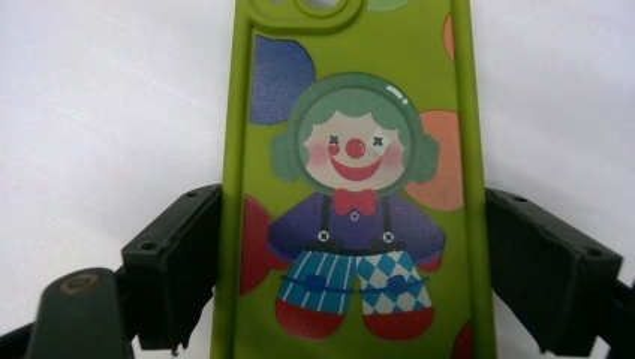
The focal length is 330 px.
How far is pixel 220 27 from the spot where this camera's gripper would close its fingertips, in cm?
7.3

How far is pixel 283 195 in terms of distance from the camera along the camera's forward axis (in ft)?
0.27

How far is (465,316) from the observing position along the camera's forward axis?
76 millimetres

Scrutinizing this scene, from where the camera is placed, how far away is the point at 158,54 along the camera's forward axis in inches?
4.40

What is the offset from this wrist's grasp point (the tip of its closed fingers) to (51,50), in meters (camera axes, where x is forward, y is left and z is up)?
(0.001, 0.102, 0.052)

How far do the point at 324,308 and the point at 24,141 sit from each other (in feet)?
0.37

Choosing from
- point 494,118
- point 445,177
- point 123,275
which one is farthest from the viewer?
point 494,118

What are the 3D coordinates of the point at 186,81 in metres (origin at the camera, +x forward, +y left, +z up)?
(0.109, 0.044, 0.033)

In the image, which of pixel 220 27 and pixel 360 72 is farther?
pixel 220 27

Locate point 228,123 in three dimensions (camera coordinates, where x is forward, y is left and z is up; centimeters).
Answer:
(8.4, 2.3, 1.5)

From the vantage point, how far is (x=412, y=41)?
8.9 centimetres

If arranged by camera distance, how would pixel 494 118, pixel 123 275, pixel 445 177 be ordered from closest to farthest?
pixel 123 275
pixel 445 177
pixel 494 118

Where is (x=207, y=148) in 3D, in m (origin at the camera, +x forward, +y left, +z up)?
(0.105, 0.035, 0.010)

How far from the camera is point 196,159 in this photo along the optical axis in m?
0.10

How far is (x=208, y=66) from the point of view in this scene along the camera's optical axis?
110 mm

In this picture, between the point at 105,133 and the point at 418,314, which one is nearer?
the point at 418,314

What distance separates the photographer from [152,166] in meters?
0.10

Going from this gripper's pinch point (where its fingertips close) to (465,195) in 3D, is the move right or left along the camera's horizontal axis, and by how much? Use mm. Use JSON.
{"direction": "right", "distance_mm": 28}

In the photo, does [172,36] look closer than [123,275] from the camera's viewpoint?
No

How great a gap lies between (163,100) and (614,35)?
150 millimetres

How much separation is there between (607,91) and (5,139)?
0.20 m

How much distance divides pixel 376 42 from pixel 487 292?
0.07m

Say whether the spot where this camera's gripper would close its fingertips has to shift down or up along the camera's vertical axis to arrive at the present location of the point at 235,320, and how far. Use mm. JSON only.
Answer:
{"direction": "down", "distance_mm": 27}

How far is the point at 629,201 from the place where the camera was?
0.316ft

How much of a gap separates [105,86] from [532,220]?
13.1cm

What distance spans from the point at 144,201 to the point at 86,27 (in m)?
0.07

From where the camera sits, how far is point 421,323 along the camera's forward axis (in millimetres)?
76
